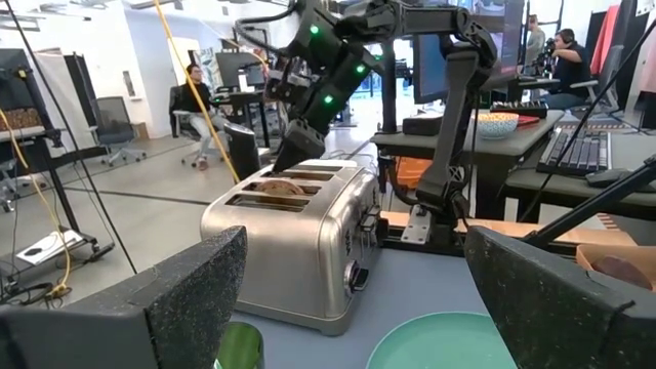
Relative to my gripper, is the toaster at (315,232) on the left or the right? Reply in plain English.
Left!
Would a 15cm advance of the TCP along its approach vector fall short of the toaster at (315,232)? Answer yes or no.
Yes.
